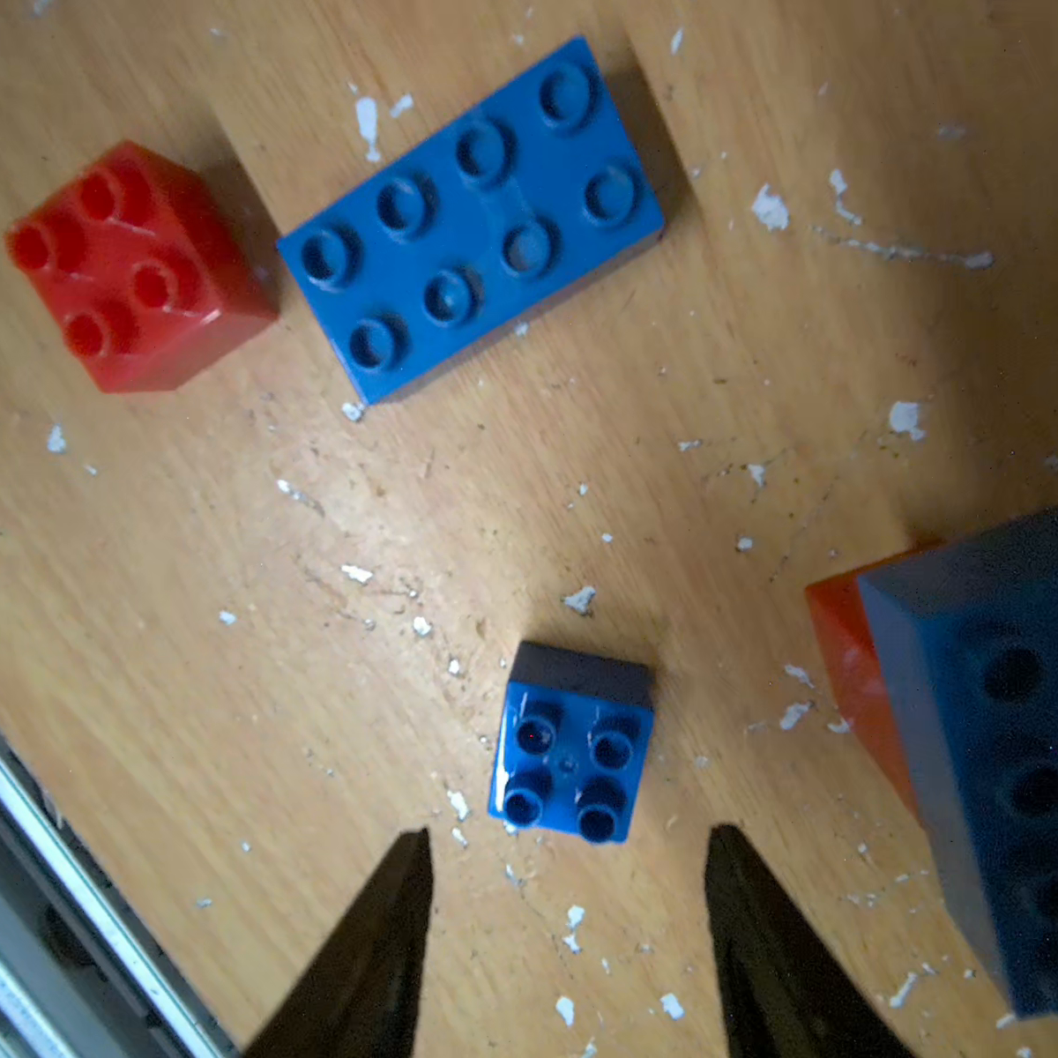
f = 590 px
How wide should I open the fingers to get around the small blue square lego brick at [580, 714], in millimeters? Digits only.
31

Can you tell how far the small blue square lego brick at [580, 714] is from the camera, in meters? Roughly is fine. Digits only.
0.13

